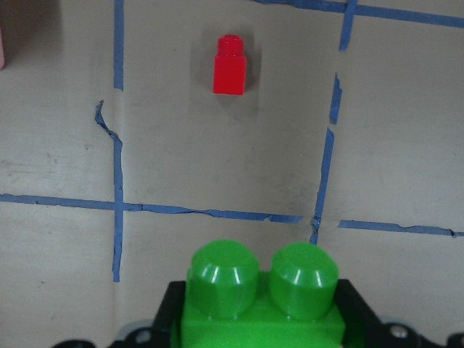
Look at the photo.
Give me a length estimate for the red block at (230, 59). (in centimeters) 5.7 cm.
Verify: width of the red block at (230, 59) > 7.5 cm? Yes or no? No.
